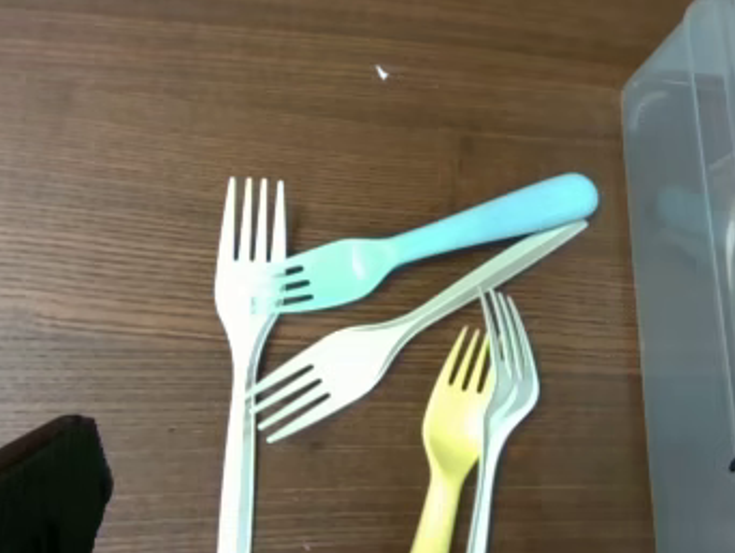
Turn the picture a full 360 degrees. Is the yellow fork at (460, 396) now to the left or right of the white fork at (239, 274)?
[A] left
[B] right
[B]

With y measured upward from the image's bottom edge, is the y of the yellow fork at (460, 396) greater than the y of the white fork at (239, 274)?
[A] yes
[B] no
[B]

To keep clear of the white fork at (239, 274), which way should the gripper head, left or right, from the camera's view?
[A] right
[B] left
[A]

